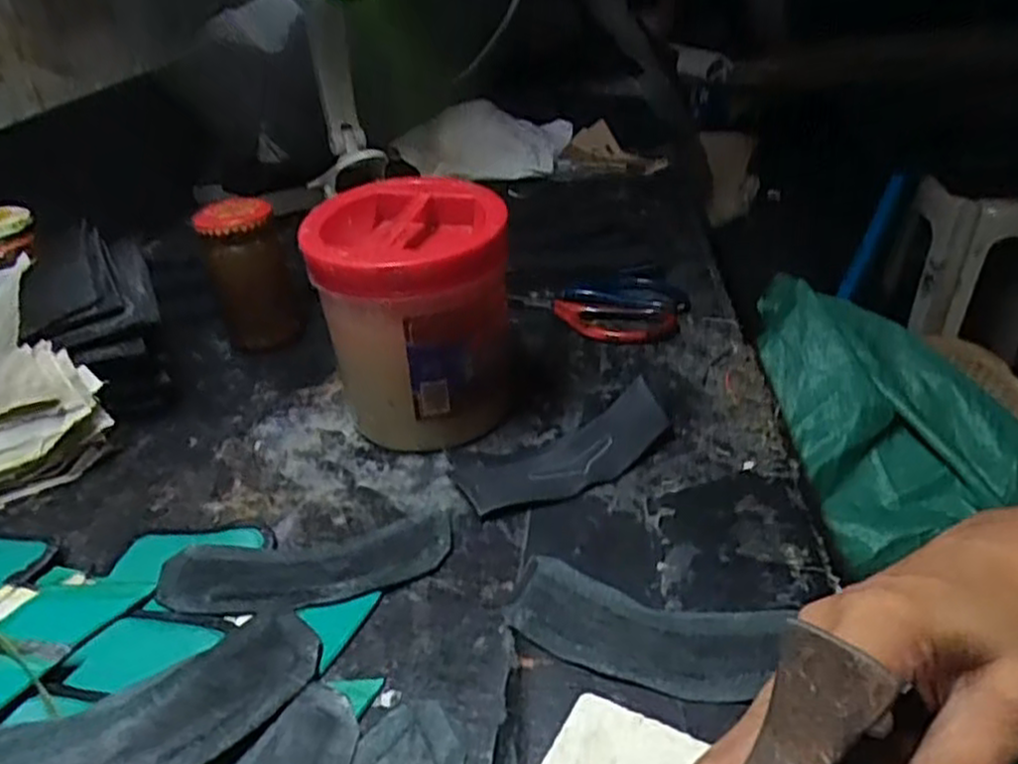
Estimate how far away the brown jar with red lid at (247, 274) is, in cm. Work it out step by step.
Edges: (224, 198), (275, 349)
Real size: about 12.5 cm
Size in the image = sqrt((275 - 224)^2 + (349 - 198)^2) = 159 px
Focal length: about 750 px
Depth = focal length * real size / size in the image = 750 * 12.5 / 159 = 59.0 cm
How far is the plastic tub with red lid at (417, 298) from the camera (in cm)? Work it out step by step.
Edges: (405, 178), (405, 452)
Real size: about 17.3 cm
Size in the image = 452 - 178 = 274 px
Depth = focal length * real size / size in the image = 750 * 17.3 / 274 = 47.4 cm
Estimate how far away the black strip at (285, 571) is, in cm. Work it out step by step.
Edges: (156, 592), (451, 548)
Real size: about 15.5 cm
Size in the image = sqrt((451 - 156)^2 + (592 - 548)^2) = 298 px
Depth = focal length * real size / size in the image = 750 * 15.5 / 298 = 39.0 cm
